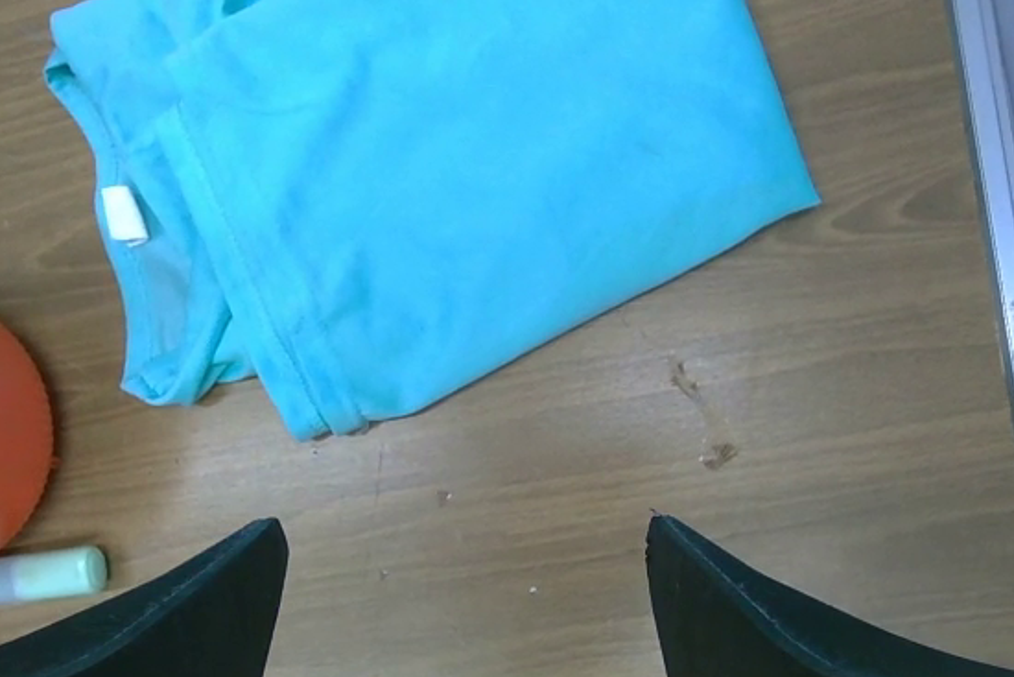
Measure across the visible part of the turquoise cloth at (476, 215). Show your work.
Actual size ≈ 29.9 cm
Edge pixels: (144, 215), (786, 215)
Size in pixels = 786 - 144 = 642 px
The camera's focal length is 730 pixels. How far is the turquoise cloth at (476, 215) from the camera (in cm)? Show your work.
Depth = focal length · actual size / size in pixels = 730 · 29.9 / 642 = 34.0 cm
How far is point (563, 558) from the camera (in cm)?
32.9
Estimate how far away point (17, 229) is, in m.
0.378
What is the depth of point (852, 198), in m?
0.306
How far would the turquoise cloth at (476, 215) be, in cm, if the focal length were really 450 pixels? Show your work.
Depth = focal length · actual size / size in pixels = 450 · 29.9 / 642 = 21.0 cm
